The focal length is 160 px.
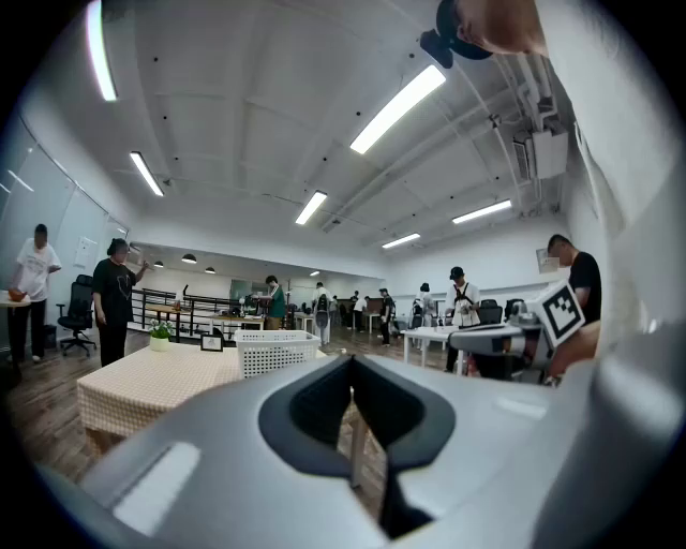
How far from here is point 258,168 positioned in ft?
8.78

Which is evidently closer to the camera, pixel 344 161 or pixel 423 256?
pixel 344 161

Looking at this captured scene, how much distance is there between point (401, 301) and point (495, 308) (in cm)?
327.0

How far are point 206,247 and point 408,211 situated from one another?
16.507 ft

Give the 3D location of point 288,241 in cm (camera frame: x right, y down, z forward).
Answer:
(-159.3, -88.7, 427.3)

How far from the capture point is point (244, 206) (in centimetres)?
371.1

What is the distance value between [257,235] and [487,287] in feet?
20.39

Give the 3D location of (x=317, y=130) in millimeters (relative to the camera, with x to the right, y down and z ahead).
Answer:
(-447, -2240, 2005)

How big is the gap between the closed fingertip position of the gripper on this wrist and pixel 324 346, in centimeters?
402.0

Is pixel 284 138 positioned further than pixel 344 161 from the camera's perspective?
No

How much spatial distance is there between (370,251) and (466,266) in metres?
3.16

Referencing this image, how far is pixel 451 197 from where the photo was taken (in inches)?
118.18

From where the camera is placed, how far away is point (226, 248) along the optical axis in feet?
11.15

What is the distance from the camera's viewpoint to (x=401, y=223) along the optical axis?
4.26 metres

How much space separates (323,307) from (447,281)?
3.65 metres

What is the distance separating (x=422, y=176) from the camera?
2.63 m

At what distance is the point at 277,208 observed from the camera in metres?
4.03

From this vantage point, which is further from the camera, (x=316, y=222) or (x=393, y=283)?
(x=393, y=283)

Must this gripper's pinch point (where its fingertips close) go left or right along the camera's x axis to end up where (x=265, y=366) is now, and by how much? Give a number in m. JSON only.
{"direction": "left", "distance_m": 0.318}

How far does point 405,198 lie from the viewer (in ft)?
10.85

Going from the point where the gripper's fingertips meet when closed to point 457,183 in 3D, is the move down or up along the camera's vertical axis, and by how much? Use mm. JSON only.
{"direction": "up", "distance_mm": 1846}

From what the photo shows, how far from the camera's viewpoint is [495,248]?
337.1 centimetres

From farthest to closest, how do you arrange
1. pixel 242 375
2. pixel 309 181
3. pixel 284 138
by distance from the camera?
pixel 309 181 > pixel 284 138 > pixel 242 375

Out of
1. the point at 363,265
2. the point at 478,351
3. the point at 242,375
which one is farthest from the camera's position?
the point at 363,265

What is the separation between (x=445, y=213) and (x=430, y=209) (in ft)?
1.47

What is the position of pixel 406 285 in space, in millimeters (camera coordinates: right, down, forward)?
(2070, 412, 5339)

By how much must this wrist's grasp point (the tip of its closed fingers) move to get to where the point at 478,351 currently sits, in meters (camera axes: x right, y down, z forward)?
(0.170, 0.051, 0.060)
